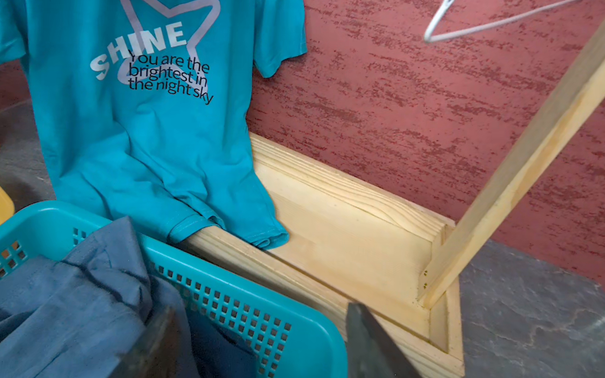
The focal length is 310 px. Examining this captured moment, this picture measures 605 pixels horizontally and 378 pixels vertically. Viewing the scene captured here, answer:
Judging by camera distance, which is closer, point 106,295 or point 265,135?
point 106,295

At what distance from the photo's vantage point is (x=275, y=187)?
568 millimetres

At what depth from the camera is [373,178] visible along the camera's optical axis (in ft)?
2.064

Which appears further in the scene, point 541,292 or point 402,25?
point 541,292

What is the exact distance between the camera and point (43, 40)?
0.983 feet

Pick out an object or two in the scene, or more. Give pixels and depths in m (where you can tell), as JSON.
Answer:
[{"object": "teal shirt", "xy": [119, 146], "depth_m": 0.444}, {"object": "slate blue shirt", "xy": [39, 308]}]

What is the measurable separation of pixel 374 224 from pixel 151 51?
17.54 inches

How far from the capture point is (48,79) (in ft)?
1.080

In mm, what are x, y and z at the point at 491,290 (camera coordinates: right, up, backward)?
(283, -138, -541)

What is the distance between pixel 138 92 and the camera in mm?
433

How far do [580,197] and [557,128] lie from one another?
0.305 meters

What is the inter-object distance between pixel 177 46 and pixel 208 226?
0.249 m

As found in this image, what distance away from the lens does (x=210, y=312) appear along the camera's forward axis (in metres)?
0.324

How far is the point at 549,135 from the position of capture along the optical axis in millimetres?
311

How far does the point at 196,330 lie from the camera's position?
30.1 centimetres

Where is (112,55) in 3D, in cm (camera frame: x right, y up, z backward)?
(-25.9, 16.9, -37.2)

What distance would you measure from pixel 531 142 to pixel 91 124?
0.534 metres

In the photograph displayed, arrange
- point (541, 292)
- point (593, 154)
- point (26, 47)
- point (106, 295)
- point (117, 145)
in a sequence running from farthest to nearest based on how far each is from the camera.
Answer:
point (541, 292) → point (593, 154) → point (117, 145) → point (26, 47) → point (106, 295)
